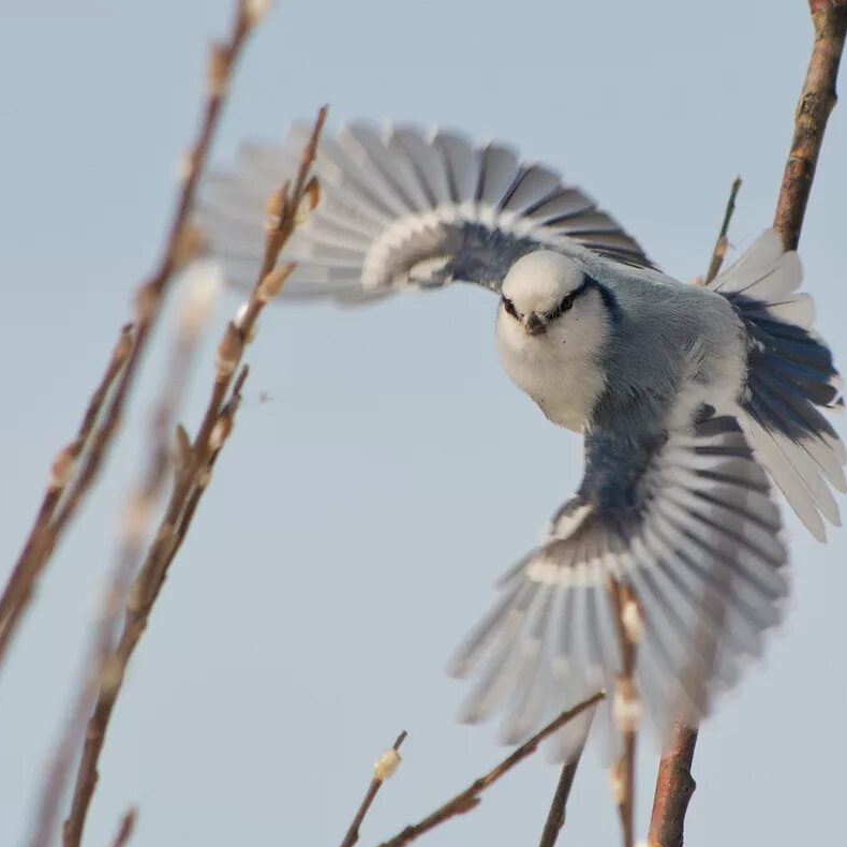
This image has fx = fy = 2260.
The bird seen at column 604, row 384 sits 42.8 centimeters from the camera.
